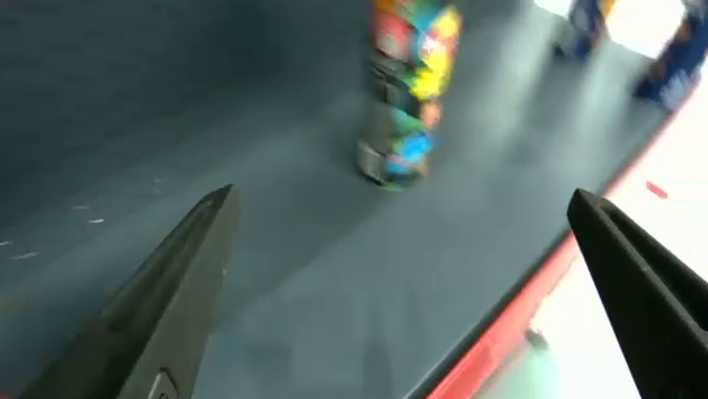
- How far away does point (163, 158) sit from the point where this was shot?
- Somewhere near 40.9 centimeters.
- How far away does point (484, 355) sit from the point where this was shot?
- Somewhere near 32.7 centimeters.
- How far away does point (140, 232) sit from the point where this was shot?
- Somewhere near 40.0 centimeters.
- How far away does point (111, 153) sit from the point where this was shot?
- Somewhere near 37.0 centimeters.
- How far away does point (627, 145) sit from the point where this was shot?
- Somewhere near 48.6 centimeters.
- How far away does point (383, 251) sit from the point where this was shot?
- Somewhere near 38.7 centimeters.
